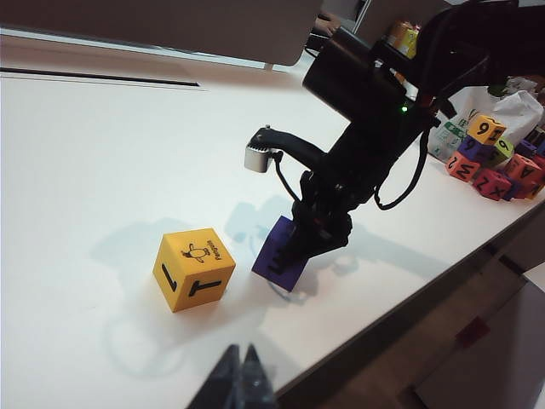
How wide must the gripper open to fit around the purple number block located at (478, 152)? No need to be exact.
0.05m.

